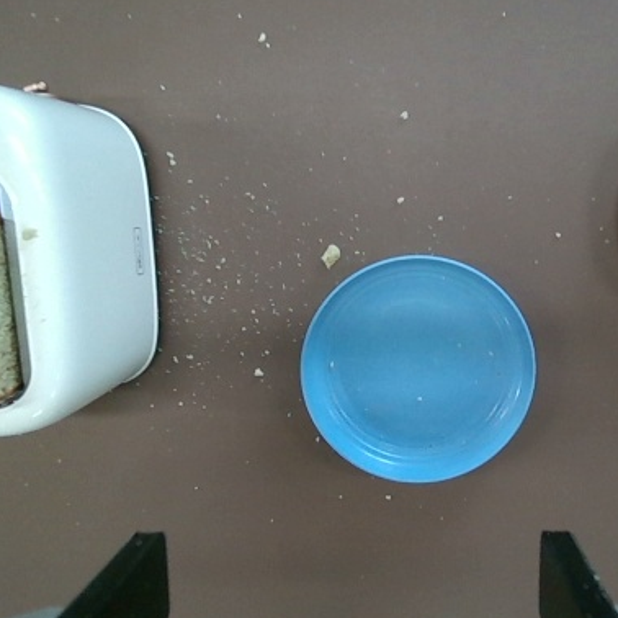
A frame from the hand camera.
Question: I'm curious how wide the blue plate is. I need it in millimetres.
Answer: 199 mm.

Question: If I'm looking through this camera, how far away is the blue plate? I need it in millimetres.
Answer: 554 mm.

